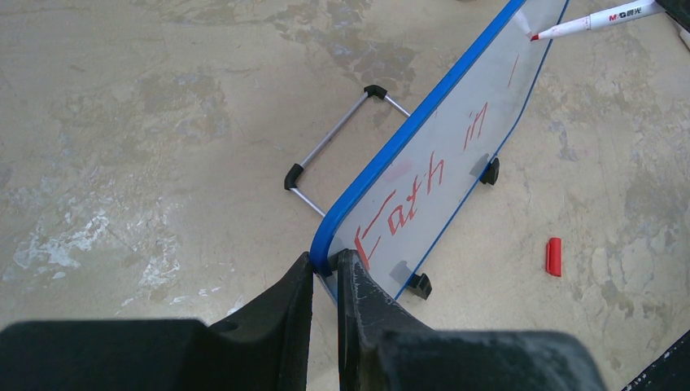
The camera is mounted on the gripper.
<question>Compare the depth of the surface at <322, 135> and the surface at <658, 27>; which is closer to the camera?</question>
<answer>the surface at <322, 135></answer>
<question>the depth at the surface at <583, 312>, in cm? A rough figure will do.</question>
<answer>37 cm</answer>
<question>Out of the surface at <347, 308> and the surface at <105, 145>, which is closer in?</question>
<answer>the surface at <347, 308></answer>
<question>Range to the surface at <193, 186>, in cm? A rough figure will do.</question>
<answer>31 cm</answer>
